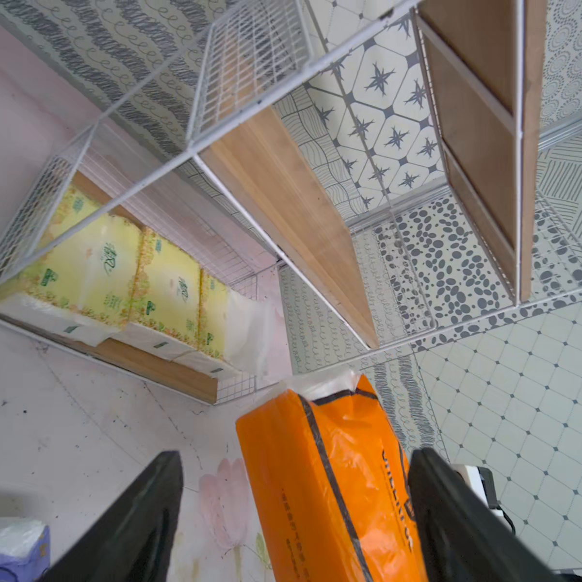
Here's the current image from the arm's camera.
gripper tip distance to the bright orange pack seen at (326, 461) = 4 inches
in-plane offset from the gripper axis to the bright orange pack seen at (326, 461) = 1 inch right, 3 inches down
